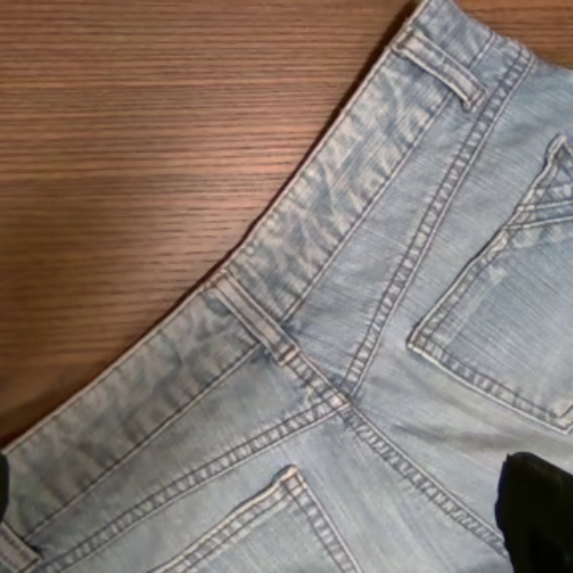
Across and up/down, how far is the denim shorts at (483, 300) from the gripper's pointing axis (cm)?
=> Shift 12.5 cm right and 5.9 cm down.
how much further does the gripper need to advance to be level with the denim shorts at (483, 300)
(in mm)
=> 183 mm more.
